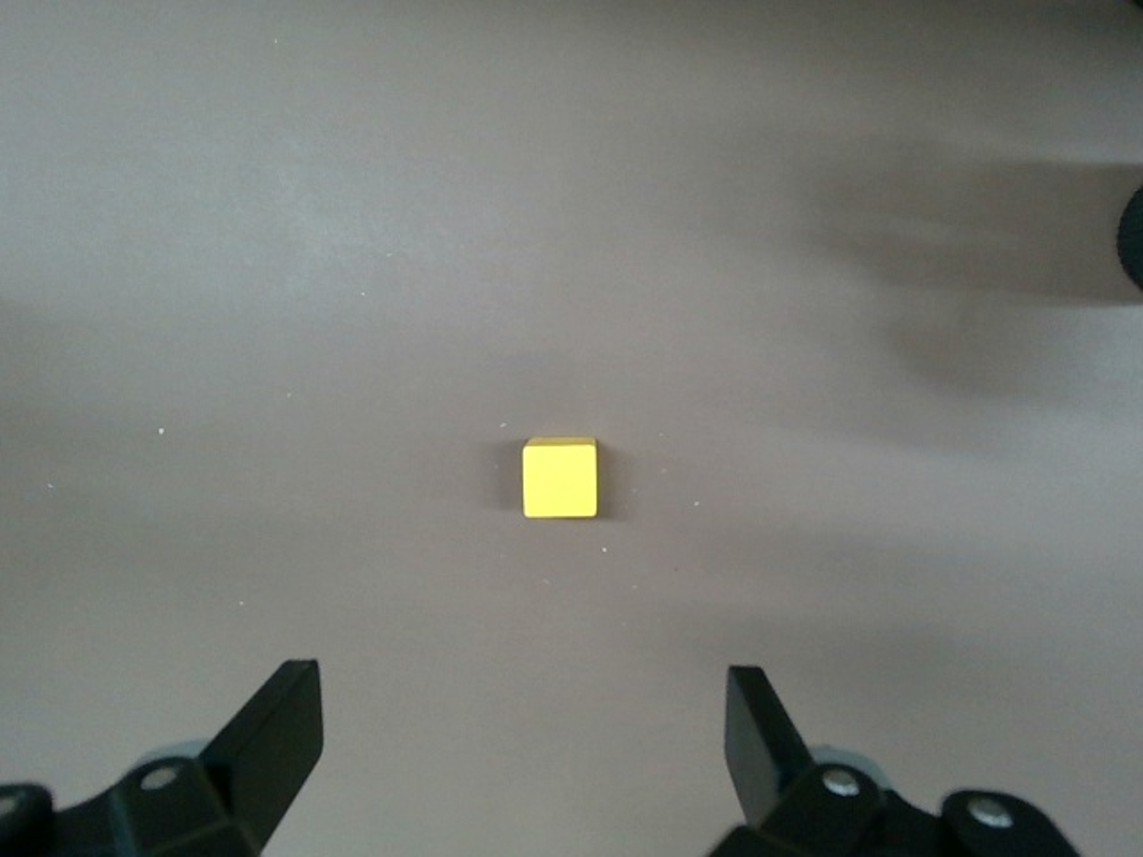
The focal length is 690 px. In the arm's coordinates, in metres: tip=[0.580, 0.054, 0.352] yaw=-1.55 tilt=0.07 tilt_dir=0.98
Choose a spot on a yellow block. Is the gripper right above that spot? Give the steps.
Yellow block: at (561, 490)
Spot straight below the gripper: (580, 483)
Offset right in the image ~ -0.012 m
Offset up in the image ~ -0.005 m
Image right, in the arm's axes = (cos(yaw), sin(yaw)) = (cos(-1.55), sin(-1.55)) = (0.021, -1.000)
Image up, in the arm's axes = (-sin(yaw), cos(yaw)) = (1.000, 0.021)
Move = offset right * image right + offset up * image up = -0.012 * (0.021, -1.000) + (-0.005) * (1.000, 0.021) = (-0.005, 0.012) m
New position = tip + move = (0.580, 0.054) + (-0.005, 0.012) = (0.575, 0.066) m
Distance to move = sqrt((-0.005)**2 + 0.012**2) = 0.013 m
Lined up (within 0.02 m)? 0.013 < 0.02, so yes
